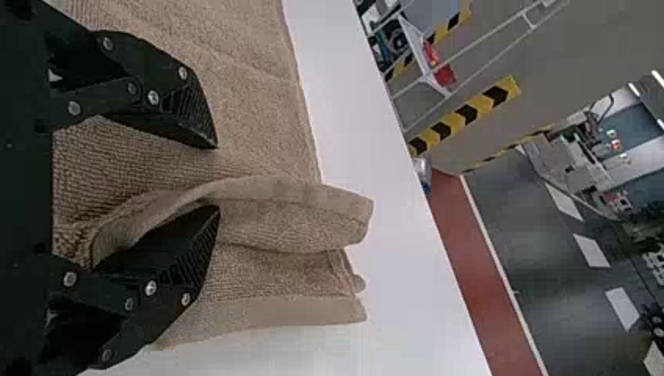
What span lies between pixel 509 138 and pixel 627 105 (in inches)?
401.59

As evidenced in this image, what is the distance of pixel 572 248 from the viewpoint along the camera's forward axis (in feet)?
16.164

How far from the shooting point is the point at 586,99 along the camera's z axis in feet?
7.208

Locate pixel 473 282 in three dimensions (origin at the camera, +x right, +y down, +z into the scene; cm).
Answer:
(92.7, 65.3, 229.9)

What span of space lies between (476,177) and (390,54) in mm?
1549

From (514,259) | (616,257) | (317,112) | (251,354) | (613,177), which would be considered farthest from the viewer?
(613,177)

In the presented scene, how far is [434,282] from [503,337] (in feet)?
7.615

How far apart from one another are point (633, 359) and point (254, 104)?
5.994 meters

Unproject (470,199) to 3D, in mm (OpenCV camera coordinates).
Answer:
(1175, 116, 2990)

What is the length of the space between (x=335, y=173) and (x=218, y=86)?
0.408ft

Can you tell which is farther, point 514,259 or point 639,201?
point 639,201

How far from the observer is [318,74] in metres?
0.378

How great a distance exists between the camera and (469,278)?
2275mm

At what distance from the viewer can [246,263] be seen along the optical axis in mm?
210

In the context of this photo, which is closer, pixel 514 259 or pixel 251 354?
pixel 251 354

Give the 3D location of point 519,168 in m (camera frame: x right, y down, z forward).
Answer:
(2.685, -0.268, 4.992)

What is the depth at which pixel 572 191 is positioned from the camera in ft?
23.214

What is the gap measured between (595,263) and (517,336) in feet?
14.572

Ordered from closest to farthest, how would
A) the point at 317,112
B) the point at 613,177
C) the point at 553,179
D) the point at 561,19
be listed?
the point at 317,112
the point at 561,19
the point at 553,179
the point at 613,177

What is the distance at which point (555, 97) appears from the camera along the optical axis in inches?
82.79

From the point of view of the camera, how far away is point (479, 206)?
10.066ft

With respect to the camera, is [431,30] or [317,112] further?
[431,30]

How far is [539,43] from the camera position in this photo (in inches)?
72.15
